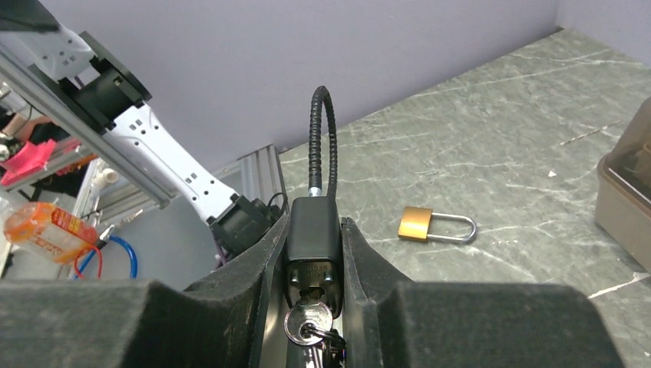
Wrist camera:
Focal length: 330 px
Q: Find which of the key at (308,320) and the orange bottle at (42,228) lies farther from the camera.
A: In this photo, of the key at (308,320) and the orange bottle at (42,228), the more distant one is the orange bottle.
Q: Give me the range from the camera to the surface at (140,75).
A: The depth of the surface at (140,75) is 61.9 cm.
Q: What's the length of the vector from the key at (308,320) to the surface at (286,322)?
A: The actual distance between the key at (308,320) and the surface at (286,322) is close to 0.7 cm.
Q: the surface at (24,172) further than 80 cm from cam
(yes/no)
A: yes
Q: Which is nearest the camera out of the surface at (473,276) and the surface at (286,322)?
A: Comparing how far the surface at (473,276) and the surface at (286,322) are from the camera, the nearer is the surface at (286,322).
